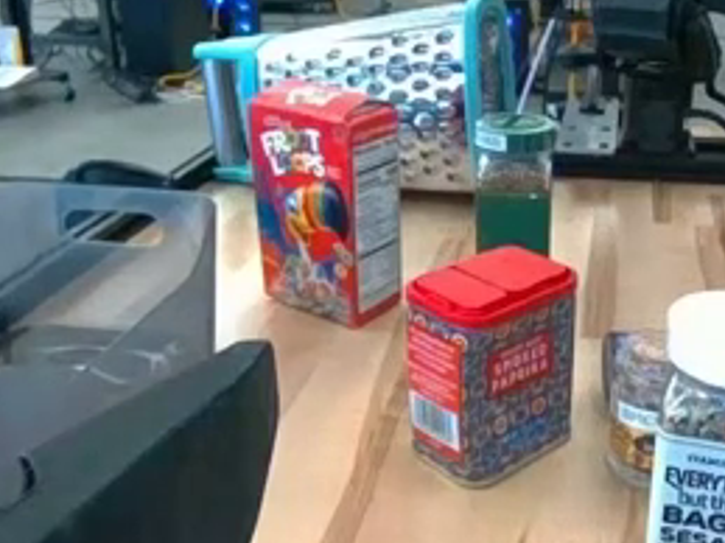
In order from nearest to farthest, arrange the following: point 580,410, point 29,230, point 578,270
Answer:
1. point 580,410
2. point 29,230
3. point 578,270

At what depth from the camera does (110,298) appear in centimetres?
54.0

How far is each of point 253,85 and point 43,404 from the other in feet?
1.31

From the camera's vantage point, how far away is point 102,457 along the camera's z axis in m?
0.08

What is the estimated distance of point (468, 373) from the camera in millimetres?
376

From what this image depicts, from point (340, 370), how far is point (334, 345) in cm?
2.2

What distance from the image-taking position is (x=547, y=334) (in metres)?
0.39

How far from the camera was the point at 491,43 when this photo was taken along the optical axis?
65.3 centimetres

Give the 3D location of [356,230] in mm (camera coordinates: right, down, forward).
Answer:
(-1, -24, 522)

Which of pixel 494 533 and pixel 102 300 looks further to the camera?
pixel 102 300

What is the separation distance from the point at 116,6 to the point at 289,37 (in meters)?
3.20

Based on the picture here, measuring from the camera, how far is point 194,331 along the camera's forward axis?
1.421 ft

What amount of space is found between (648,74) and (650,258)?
0.652 ft

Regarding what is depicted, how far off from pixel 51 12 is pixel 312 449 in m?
4.13

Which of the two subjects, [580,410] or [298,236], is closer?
[580,410]

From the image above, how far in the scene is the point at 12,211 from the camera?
532 mm

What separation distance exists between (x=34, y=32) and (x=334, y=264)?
3.83 m

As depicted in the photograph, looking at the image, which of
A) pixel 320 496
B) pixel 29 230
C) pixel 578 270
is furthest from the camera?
pixel 578 270

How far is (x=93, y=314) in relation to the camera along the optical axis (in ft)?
1.75

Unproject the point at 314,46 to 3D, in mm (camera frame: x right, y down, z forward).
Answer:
(-34, -169, 683)

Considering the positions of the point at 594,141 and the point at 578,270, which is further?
the point at 594,141

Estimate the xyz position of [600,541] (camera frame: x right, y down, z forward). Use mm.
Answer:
(100, 112, 373)

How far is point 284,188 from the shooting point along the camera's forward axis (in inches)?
21.28
